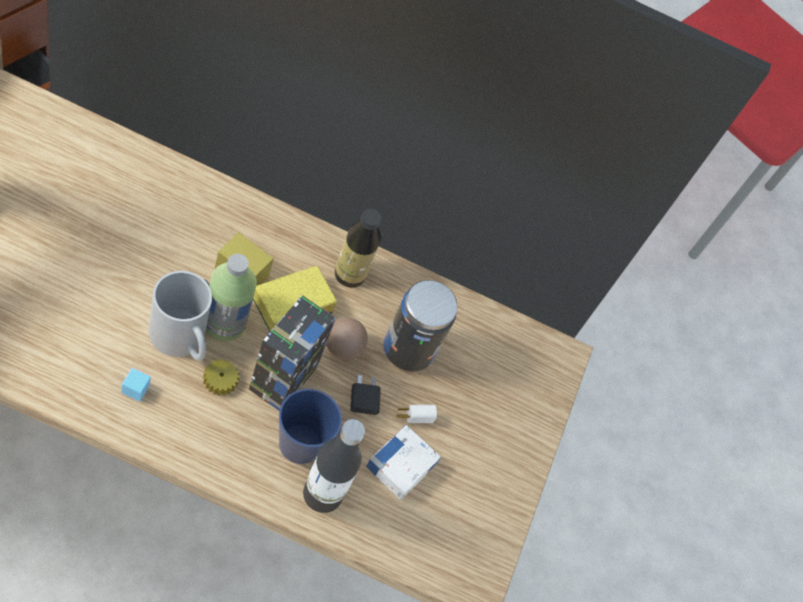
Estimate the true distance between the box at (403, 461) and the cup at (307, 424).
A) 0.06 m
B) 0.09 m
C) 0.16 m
C)
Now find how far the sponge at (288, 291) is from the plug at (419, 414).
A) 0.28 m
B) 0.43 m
A)
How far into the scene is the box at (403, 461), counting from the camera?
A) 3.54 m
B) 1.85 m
B)
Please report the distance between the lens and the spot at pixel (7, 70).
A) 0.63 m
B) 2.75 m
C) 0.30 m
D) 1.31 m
B)
